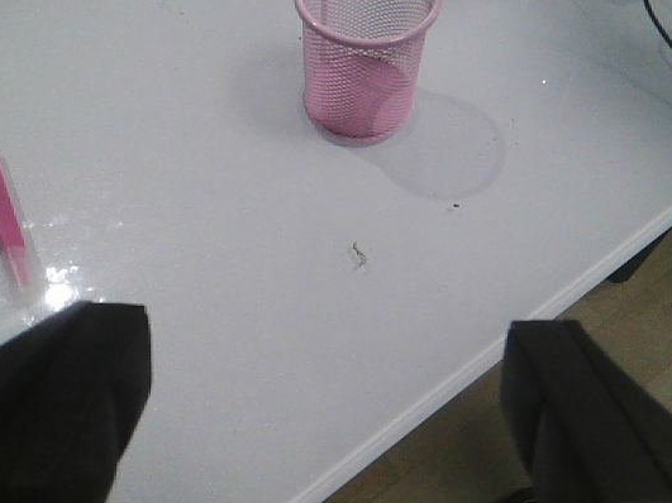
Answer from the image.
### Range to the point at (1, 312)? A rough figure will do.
0.38 m

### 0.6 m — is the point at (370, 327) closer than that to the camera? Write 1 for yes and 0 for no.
1

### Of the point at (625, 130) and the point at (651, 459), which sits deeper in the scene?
The point at (625, 130)

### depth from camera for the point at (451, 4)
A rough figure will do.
0.50 m

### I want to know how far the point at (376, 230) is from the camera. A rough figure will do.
0.41 m

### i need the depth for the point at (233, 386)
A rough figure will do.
0.36 m

